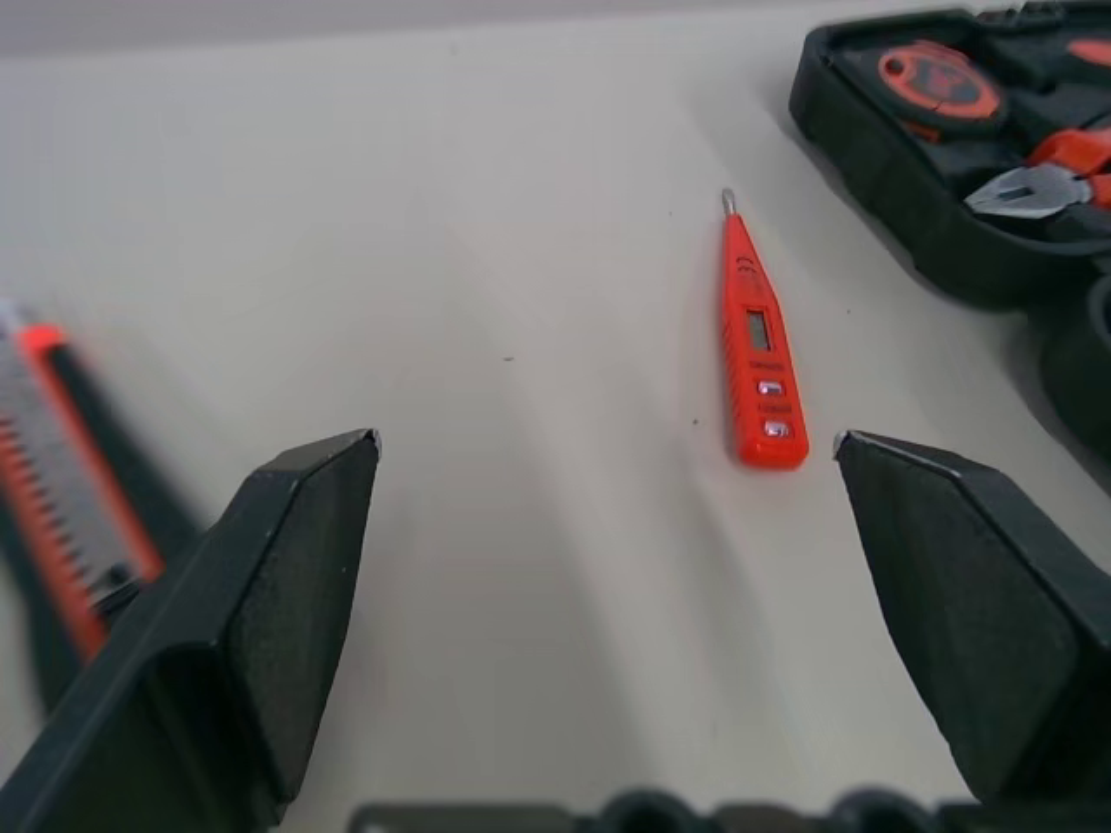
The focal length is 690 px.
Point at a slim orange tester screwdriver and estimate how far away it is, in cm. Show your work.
Pixel: (759, 356)
Edge pixels: (723, 338), (782, 326)
Span in the image = sqrt((782 - 723)**2 + (338 - 326)**2) = 60 px
Actual span ~ 1.7 cm
Depth = focal length * actual span / span in the image = 690 * 1.7 / 60 = 19.6 cm
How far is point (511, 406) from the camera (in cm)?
17.3
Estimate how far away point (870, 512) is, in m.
0.095
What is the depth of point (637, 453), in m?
0.168
